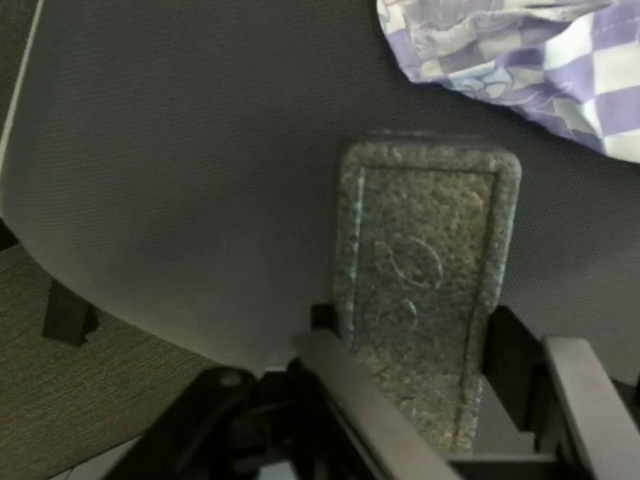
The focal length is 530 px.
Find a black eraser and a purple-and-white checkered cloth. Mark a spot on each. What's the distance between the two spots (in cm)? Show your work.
Black eraser: at (427, 246), depth ~ 15.9 cm
Purple-and-white checkered cloth: at (616, 87), depth ~ 16.6 cm
Difference across the image ~ 7.9 cm
Depth difference = 16.6 - 15.9 = 0.7 cm
Total distance = sqrt(difference across the image**2 + depth difference**2) = sqrt(7.9**2 + 0.7**2) = 7.9 cm
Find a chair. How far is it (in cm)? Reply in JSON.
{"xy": [152, 181], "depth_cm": 20.8}
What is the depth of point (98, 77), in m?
0.193
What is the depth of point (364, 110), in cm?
19.5
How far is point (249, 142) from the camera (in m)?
0.201
